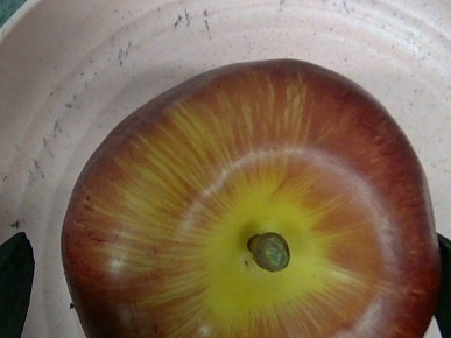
Question: Estimate the camera's range to the apple located at 255,252. Answer in centimetres.
Answer: 7.9

Question: How much lateral travel brings the tool tip in line with the plate located at 157,32 in centimetres? Positive means right.
Answer: -1.7

Question: Would moving the gripper 10 cm in its pointing direction leave it still before the plate located at 157,32? True or false?
Answer: false

Question: Need the left-right offset of the apple located at 255,252 wrt the fingertips. Answer in centimetres. Positive means right.
Answer: 0.3

